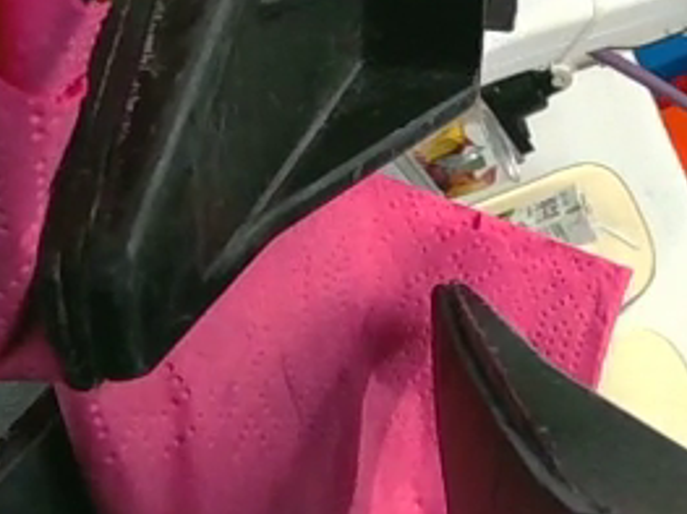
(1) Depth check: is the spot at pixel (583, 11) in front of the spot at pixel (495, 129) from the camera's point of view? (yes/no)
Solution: yes
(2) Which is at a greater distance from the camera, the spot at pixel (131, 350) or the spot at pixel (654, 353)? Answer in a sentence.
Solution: Of the spot at pixel (131, 350) and the spot at pixel (654, 353), the camera is farther from the spot at pixel (654, 353).
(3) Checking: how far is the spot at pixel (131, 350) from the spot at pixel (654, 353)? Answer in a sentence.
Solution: The spot at pixel (654, 353) lies at a distance from the spot at pixel (131, 350) of about 219.6 cm.
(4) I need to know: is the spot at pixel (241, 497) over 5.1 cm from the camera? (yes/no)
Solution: yes
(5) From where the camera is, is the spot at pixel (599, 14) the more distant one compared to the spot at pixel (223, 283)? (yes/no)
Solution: yes
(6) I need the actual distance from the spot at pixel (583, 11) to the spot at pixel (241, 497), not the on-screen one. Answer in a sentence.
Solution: The straight-line distance between the spot at pixel (583, 11) and the spot at pixel (241, 497) is 30.1 cm.
